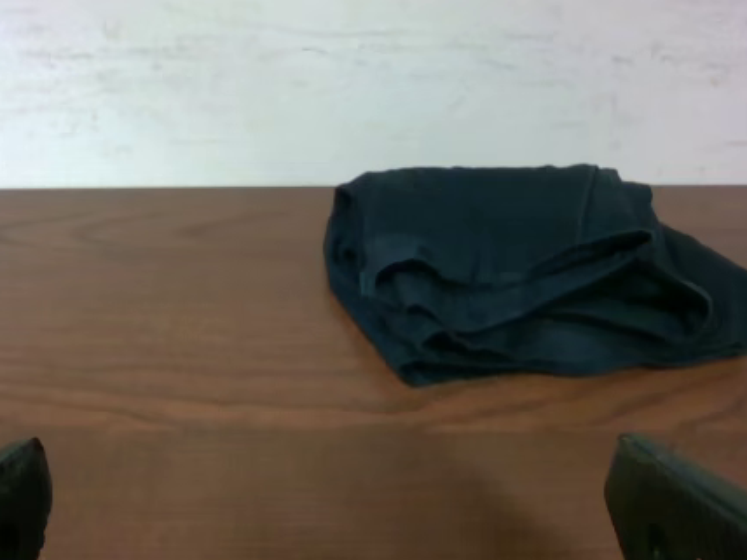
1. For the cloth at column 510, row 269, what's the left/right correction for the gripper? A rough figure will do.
Right by 13 cm.
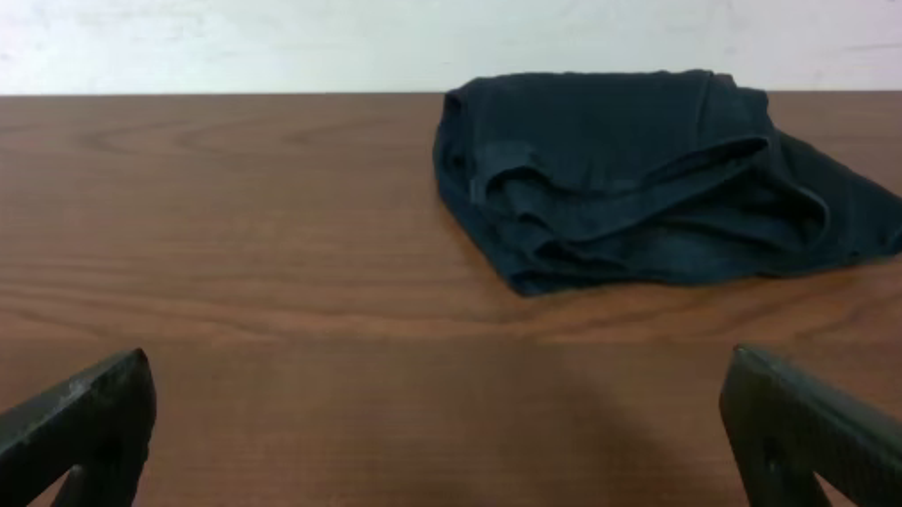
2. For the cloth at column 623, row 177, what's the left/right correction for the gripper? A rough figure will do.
Right by 13 cm.
